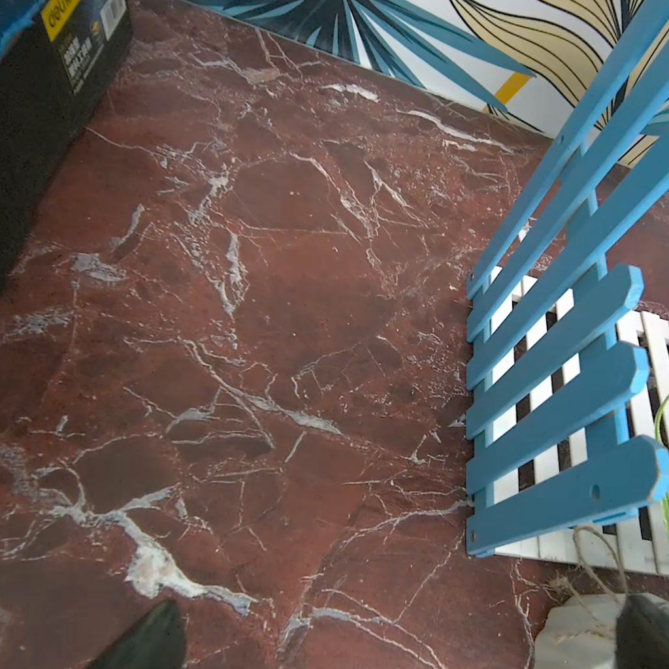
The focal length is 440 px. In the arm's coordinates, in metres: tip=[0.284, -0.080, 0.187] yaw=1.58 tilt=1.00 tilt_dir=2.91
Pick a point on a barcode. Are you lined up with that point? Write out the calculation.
Barcode: at (116, 6)
Where the gripper would land if lowered vertically: (291, 613)
Gap right in the picture: about -0.176 m
Gap up in the picture: about 0.378 m
Picture right, in the arm's axes = (cos(yaw), sin(yaw)) = (cos(1.58), sin(1.58)) = (-0.009, 1.000)
Picture up, in the arm's axes = (-sin(yaw), cos(yaw)) = (-1.000, -0.009)
Move = gap right * picture right + gap up * picture up = -0.176 * (-0.009, 1.000) + 0.378 * (-1.000, -0.009) = (-0.376, -0.179) m
New position = tip + move = (0.284, -0.080) + (-0.376, -0.179) = (-0.092, -0.259) m
Length of the move = sqrt((-0.376)^2 + (-0.179)^2) = 0.416 m
Lined up (within 0.02 m)? 0.416 >= 0.02, so no
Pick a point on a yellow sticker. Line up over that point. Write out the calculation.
Yellow sticker: at (55, 14)
Where the gripper would land if lowered vertically: (291, 613)
Gap right in the picture: about -0.181 m
Gap up in the picture: about 0.300 m
Picture right, in the arm's axes = (cos(yaw), sin(yaw)) = (cos(1.58), sin(1.58)) = (-0.009, 1.000)
Picture up, in the arm's axes = (-sin(yaw), cos(yaw)) = (-1.000, -0.009)
Move = gap right * picture right + gap up * picture up = -0.181 * (-0.009, 1.000) + 0.300 * (-1.000, -0.009) = (-0.298, -0.184) m
New position = tip + move = (0.284, -0.080) + (-0.298, -0.184) = (-0.014, -0.264) m
Length of the move = sqrt((-0.298)^2 + (-0.184)^2) = 0.350 m
Lined up before moving (within 0.02 m)? 0.350 >= 0.02, so no
